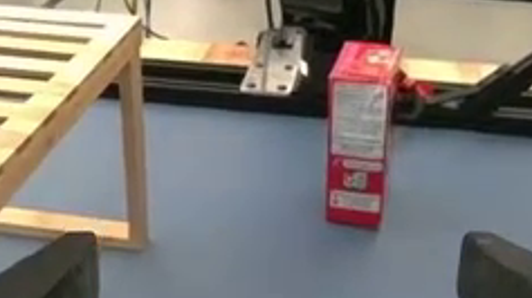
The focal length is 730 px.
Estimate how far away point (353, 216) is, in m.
0.539
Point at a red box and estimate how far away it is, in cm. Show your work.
Position in the image: (367, 70)
Endpoints: (348, 223), (368, 42)
Apparent size = sqrt((368 - 348)^2 + (223 - 42)^2) = 182 px
Physical size ≈ 13.3 cm
Distance = focal length * physical size / apparent size = 730 * 13.3 / 182 = 53.3 cm
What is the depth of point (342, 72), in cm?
49.7
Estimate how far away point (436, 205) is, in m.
0.569
